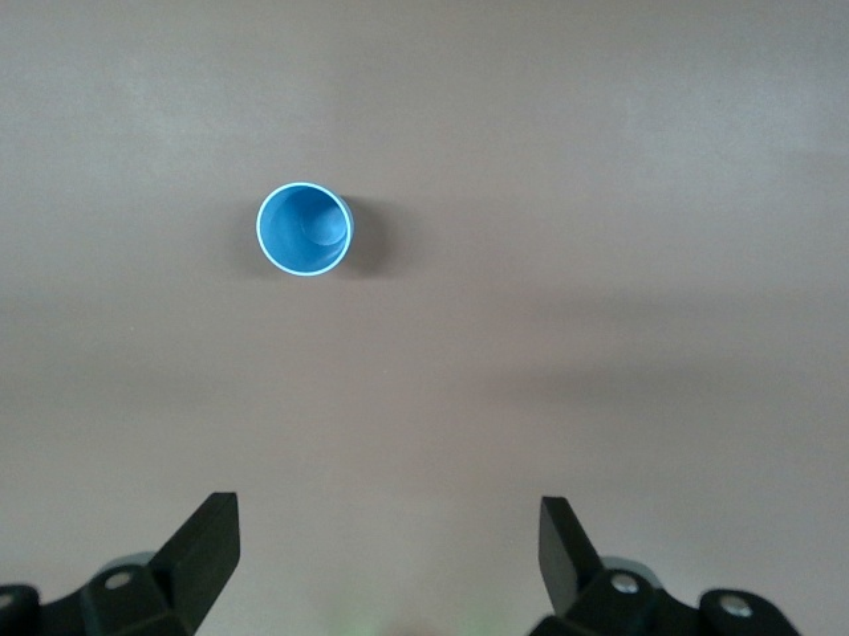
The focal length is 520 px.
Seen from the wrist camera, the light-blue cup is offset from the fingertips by 11.2 centimeters to the left.
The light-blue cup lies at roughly 53.0 centimeters from the camera.
